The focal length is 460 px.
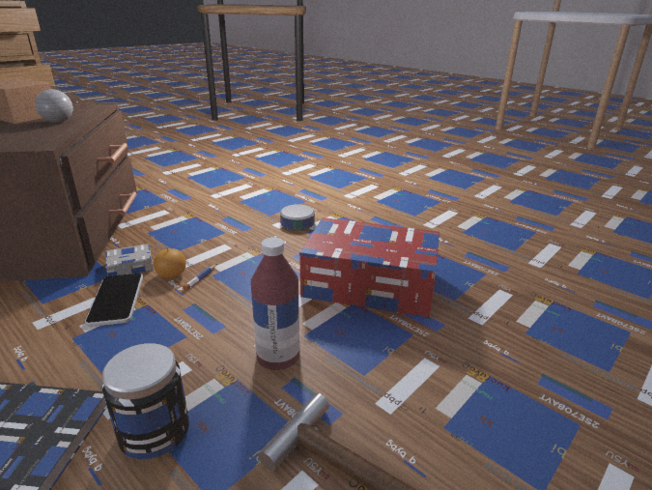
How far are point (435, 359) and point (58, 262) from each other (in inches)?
28.52

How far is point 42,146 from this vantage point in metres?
0.817

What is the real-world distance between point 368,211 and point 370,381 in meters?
0.606

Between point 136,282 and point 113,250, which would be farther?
point 113,250

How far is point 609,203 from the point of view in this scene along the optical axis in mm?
1268

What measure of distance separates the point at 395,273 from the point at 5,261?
0.733 m

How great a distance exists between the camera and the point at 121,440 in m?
0.548

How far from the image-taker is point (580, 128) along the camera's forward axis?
2.020m

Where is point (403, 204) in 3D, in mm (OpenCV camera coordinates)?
(213, -111, 1246)

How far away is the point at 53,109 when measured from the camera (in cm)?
92.5

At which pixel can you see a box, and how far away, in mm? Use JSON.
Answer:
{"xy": [128, 260], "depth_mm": 915}

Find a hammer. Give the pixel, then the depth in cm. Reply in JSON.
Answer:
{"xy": [354, 466], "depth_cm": 52.8}

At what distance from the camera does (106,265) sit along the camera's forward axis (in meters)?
0.898

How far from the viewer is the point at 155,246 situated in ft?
3.359

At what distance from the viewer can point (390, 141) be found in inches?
70.40

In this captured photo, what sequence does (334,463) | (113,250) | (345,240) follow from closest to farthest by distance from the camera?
(334,463)
(345,240)
(113,250)

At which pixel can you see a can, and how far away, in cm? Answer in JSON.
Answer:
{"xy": [297, 217], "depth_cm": 108.4}

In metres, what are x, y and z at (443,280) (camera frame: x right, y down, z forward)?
(0.237, 0.071, 0.913)

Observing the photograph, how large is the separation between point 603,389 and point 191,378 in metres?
0.600

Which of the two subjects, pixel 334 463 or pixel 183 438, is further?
pixel 183 438
